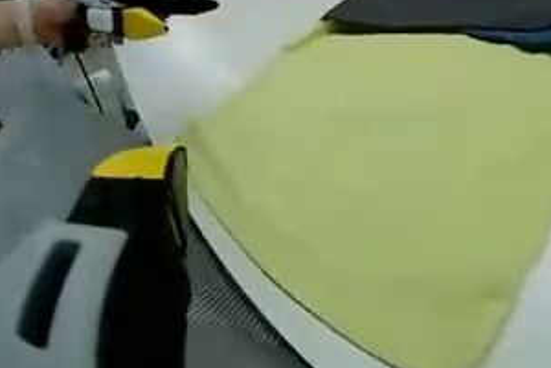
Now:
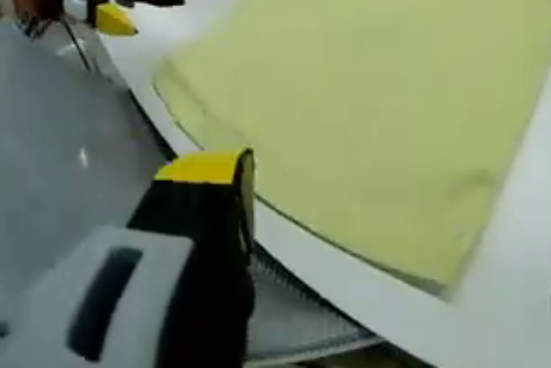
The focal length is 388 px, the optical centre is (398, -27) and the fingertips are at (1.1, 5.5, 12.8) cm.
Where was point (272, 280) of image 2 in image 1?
[292, 365]
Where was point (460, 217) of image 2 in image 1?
[473, 328]
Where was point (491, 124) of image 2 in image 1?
[512, 233]
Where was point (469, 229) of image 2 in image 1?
[481, 341]
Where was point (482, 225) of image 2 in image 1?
[492, 339]
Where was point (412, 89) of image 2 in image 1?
[436, 190]
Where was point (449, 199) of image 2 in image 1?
[465, 309]
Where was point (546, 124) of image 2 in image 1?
out of view
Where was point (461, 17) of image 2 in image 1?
[491, 114]
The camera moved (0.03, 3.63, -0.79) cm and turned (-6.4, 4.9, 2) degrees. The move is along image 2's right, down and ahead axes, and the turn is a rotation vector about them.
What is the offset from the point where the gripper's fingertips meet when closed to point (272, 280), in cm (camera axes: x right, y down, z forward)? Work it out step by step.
Same point in image 1: (292, 365)
Lens distortion: too large to triangulate
Estimated depth ~ 14.2 cm
Right of the camera ~ -6.3 cm
Down from the camera ~ 15.4 cm
From the fingertips = (right, down, depth) - fingertips = (-6.3, 15.4, 14.2) - (1.1, 5.5, 12.8) = (-7.4, 9.9, 1.4) cm
Would the fingertips close on that exact spot? no
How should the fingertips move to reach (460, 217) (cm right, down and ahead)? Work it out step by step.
Same point in image 1: (473, 328)
Lens distortion: too large to triangulate
Estimated depth ~ 15.1 cm
Right of the camera ~ 2.8 cm
Down from the camera ~ 11.1 cm
From the fingertips = (right, down, depth) - fingertips = (2.8, 11.1, 15.1) - (1.1, 5.5, 12.8) = (1.7, 5.6, 2.3) cm
Would the fingertips close on that exact spot? no
